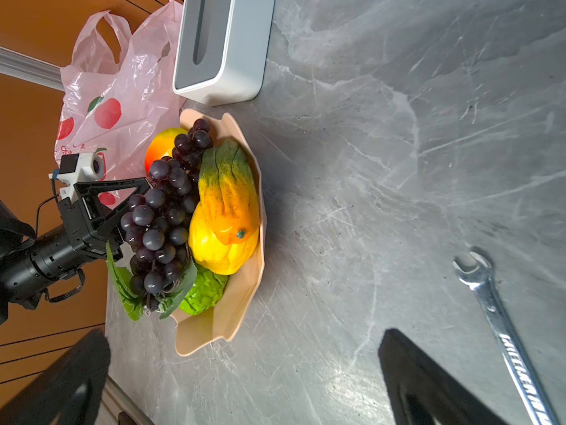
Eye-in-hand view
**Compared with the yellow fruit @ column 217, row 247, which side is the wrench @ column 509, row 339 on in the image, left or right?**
right

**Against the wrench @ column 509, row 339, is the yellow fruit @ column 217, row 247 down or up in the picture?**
up

